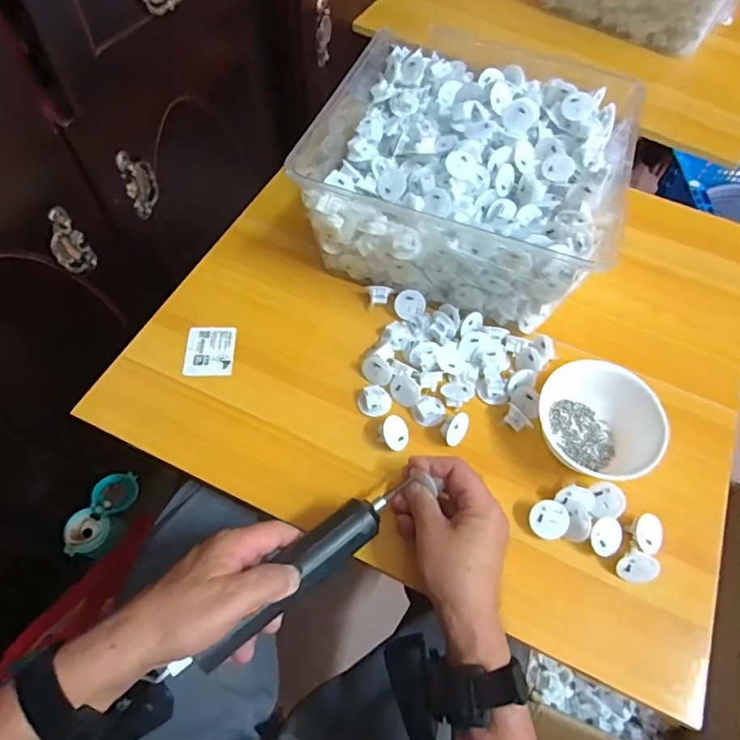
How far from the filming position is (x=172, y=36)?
525 mm

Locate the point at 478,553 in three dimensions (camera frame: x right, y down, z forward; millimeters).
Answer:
(82, 137, 385)

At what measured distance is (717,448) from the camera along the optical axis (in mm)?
507

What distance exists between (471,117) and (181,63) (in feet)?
1.04

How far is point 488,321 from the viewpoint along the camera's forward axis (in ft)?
1.82

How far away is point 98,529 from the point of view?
72.6cm

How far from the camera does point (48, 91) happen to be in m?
0.46

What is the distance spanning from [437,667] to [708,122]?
30.93 inches

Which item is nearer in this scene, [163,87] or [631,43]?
[163,87]

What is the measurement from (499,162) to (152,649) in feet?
1.73

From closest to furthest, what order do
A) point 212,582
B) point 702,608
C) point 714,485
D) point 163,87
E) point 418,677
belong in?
1. point 212,582
2. point 418,677
3. point 702,608
4. point 714,485
5. point 163,87

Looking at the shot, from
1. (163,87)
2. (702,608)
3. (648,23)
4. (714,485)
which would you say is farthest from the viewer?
(648,23)

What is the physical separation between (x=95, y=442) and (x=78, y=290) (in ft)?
0.77

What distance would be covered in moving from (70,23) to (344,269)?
1.055 ft

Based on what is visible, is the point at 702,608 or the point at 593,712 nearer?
the point at 702,608

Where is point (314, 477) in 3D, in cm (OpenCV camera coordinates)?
(-5.2, 10.0, 48.0)

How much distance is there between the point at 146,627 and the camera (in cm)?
31.2

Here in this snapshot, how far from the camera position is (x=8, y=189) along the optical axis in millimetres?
471

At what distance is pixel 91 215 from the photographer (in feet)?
1.87

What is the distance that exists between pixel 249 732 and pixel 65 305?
49.0 centimetres

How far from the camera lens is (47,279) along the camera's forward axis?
57.0 centimetres

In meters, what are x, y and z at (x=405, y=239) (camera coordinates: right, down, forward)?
(0.034, -0.127, 0.499)

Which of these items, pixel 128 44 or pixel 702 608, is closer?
pixel 702 608
